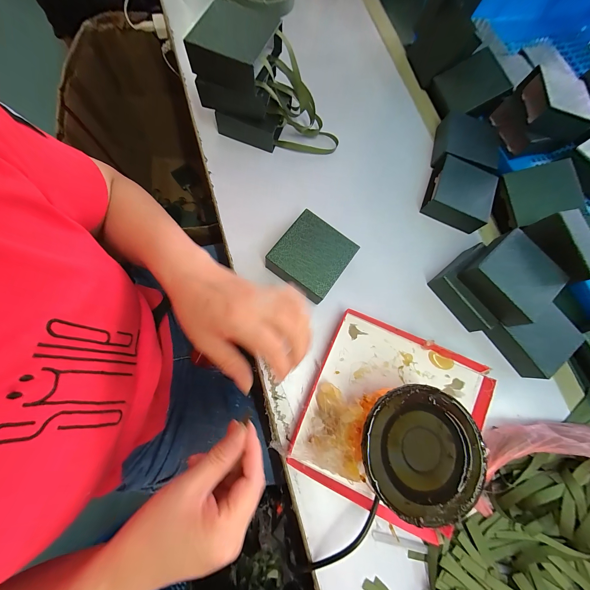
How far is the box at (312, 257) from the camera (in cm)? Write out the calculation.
Edges: (330, 225), (288, 283)
True size ≈ 9.6 cm
Size in the image = √((330 − 288)² + (283 − 225)²) = 72 px
Focal length ≈ 250 px
Distance = focal length × true size ÷ size in the image = 250 × 9.6 ÷ 72 = 33.3 cm
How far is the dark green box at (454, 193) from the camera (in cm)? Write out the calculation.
Edges: (428, 183), (491, 211)
True size ≈ 11.1 cm
Size in the image = √((491 − 428)² + (211 − 183)²) = 69 px
Distance = focal length × true size ÷ size in the image = 250 × 11.1 ÷ 69 = 40.2 cm
